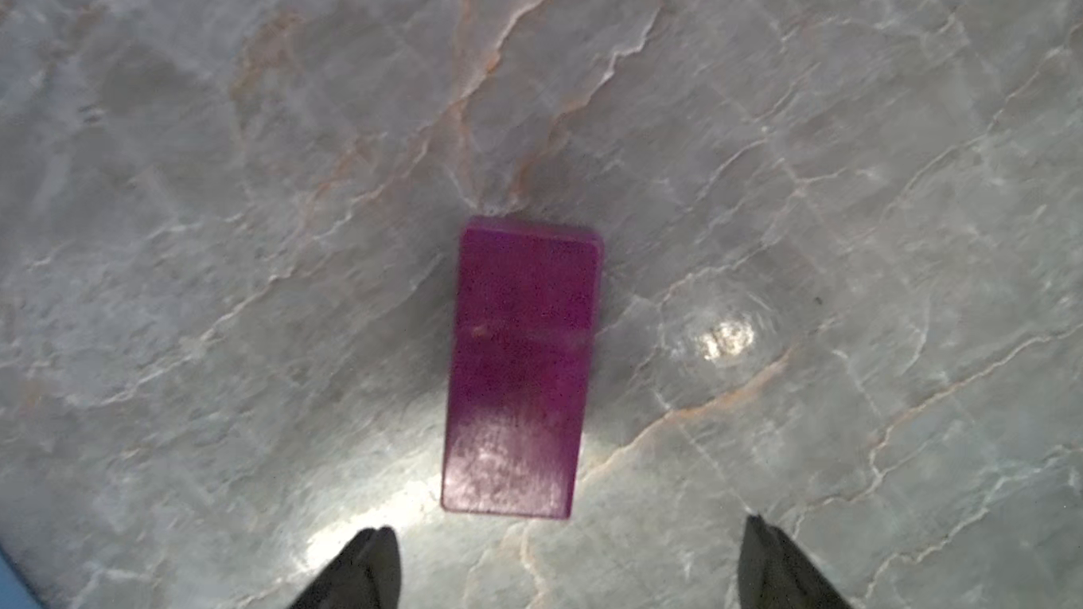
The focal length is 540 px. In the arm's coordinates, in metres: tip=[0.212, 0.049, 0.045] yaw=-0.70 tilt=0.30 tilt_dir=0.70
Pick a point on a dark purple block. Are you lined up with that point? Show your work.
Dark purple block: pixel (518, 365)
Where the gripper would land: (560, 493)
Gap right in the picture ≈ -0.009 m
Gap up in the picture ≈ 0.028 m
Picture right, in the arm's axes = (cos(yaw), sin(yaw)) = (cos(-0.70), sin(-0.70)) = (0.765, -0.644)
Picture up, in the arm's axes = (-sin(yaw), cos(yaw)) = (0.644, 0.765)
Move = gap right × picture right + gap up × picture up = -0.009 × (0.765, -0.644) + 0.028 × (0.644, 0.765) = (0.011, 0.027) m
Target = tip + move = (0.212, 0.049) + (0.011, 0.027) = (0.223, 0.076) m
Length of the move = √(0.011² + 0.027²) = 0.029 m
Lined up (within 0.02 m)? 0.029 ≥ 0.02, so no
